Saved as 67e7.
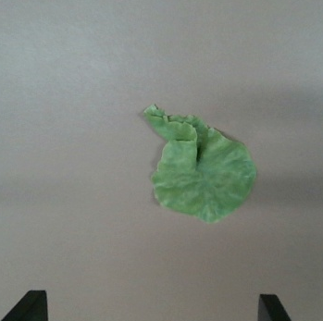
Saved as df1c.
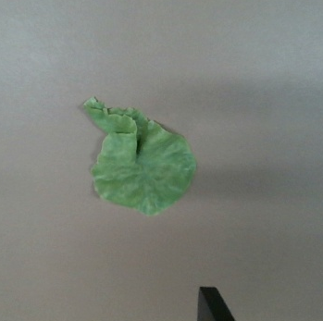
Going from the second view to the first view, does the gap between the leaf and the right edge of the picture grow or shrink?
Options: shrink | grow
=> shrink
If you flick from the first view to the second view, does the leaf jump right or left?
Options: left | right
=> left
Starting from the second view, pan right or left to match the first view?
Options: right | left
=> left
